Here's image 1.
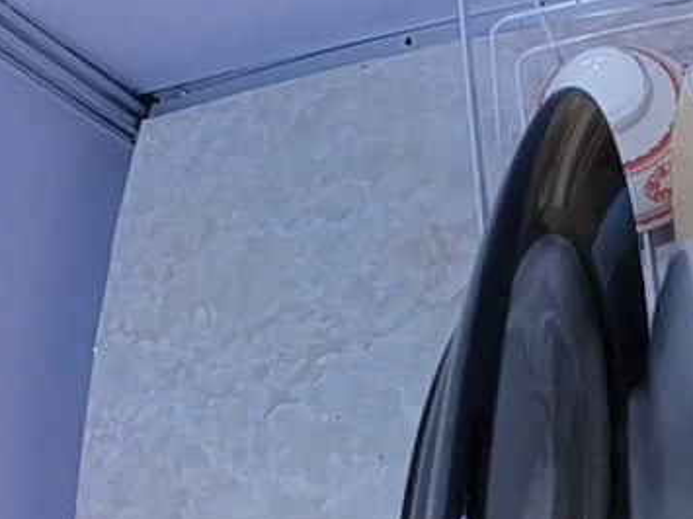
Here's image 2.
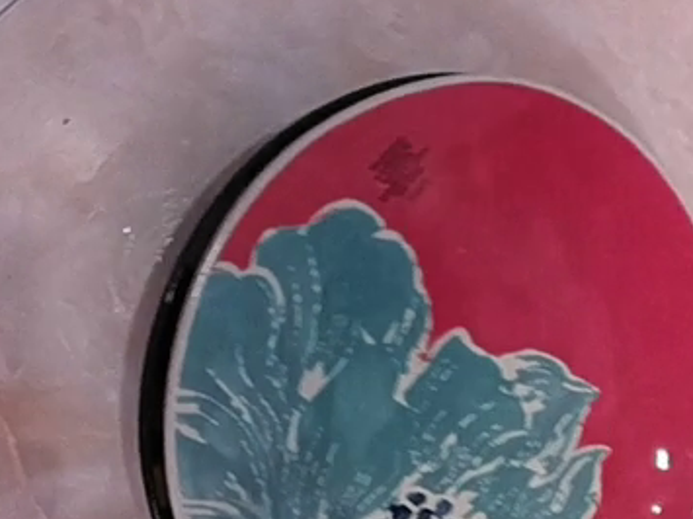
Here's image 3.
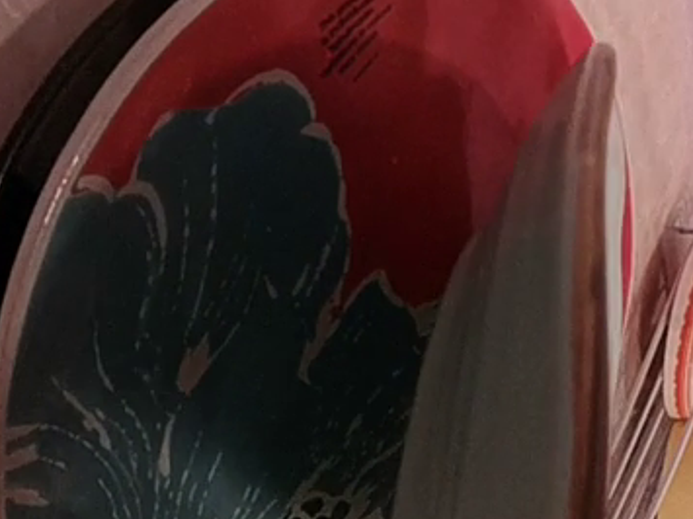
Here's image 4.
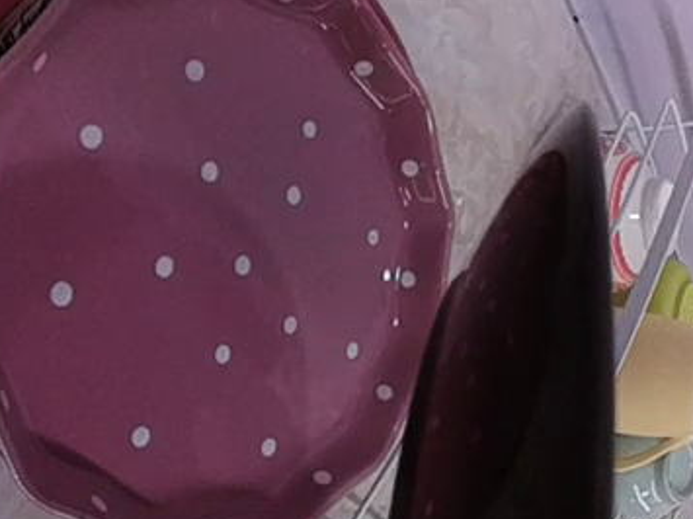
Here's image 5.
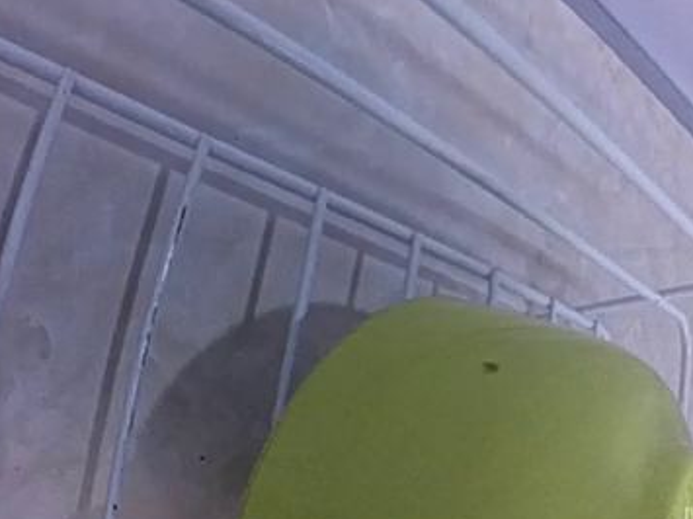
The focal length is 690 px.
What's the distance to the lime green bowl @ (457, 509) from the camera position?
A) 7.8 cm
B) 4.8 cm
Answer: A
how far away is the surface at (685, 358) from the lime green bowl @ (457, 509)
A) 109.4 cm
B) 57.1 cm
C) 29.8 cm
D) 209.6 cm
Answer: C
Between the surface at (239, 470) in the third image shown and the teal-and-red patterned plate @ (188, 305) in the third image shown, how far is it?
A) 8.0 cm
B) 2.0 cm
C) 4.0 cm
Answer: C
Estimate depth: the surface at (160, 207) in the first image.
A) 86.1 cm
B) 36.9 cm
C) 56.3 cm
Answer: C
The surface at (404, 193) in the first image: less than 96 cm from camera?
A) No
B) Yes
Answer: B
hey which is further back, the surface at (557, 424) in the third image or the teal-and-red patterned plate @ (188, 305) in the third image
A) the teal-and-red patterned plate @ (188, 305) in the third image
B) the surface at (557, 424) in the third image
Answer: A
